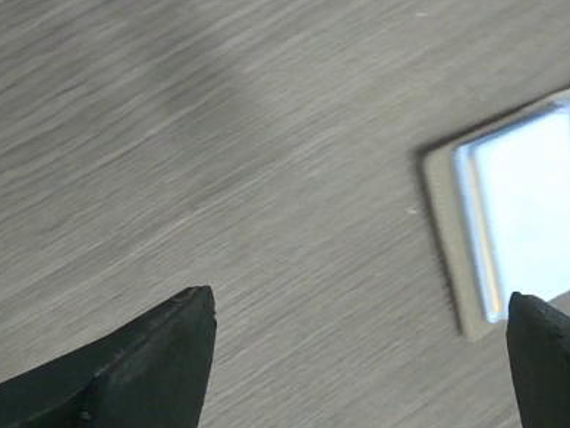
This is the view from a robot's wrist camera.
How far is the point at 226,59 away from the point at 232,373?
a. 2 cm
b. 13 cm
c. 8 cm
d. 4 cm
b
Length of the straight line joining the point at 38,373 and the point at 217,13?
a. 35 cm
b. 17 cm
b
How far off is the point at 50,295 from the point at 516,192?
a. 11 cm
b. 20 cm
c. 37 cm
b
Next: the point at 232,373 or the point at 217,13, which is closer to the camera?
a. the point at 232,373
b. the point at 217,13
b
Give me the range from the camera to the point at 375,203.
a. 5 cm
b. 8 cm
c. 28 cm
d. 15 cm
c
